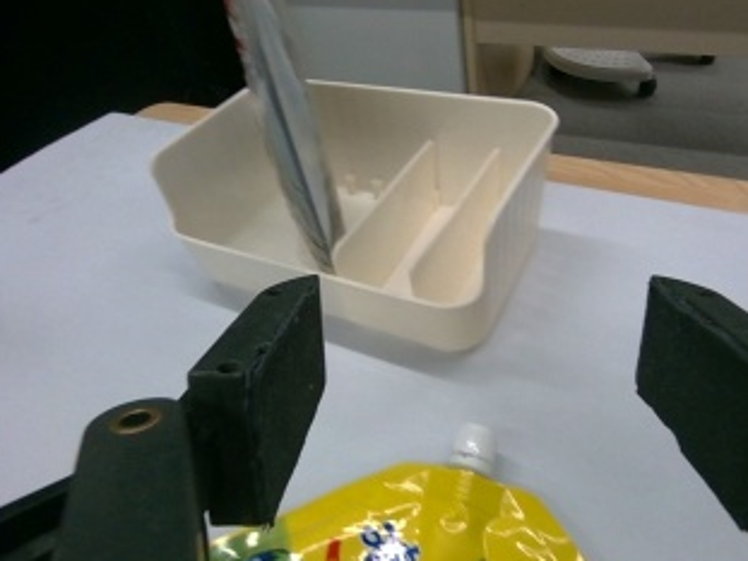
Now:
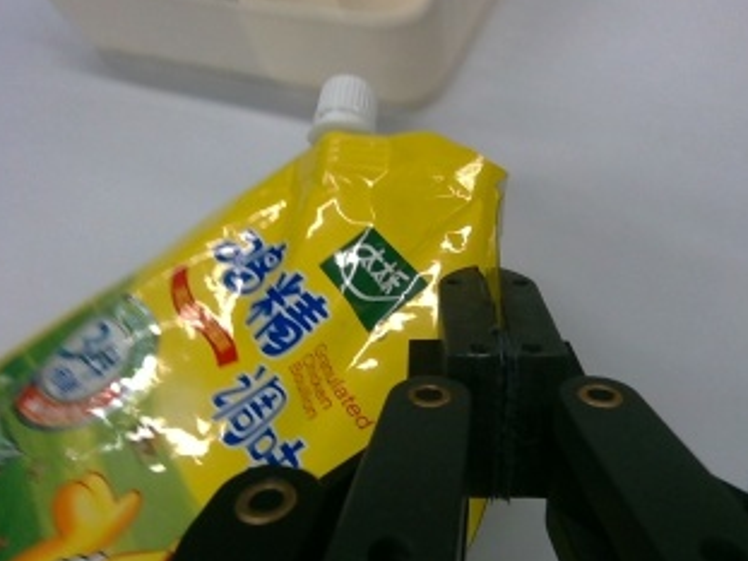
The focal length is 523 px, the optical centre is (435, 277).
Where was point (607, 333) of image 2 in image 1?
out of view
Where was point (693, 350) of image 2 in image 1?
out of view
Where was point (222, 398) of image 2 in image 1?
out of view
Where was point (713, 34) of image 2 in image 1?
hidden
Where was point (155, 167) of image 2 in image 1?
hidden
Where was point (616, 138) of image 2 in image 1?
[625, 389]
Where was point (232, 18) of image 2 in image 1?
[330, 286]
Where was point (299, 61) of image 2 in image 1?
[376, 316]
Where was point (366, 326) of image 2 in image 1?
out of view
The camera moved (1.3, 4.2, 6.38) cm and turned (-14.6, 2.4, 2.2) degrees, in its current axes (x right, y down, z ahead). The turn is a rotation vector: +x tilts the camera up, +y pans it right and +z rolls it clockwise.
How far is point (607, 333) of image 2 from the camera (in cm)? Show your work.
Same point in image 1: out of view, so can't triangulate
Estimated depth ~ 17.4 cm
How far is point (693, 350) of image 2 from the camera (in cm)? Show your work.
Same point in image 1: out of view, so can't triangulate
Estimated depth ~ 16.8 cm
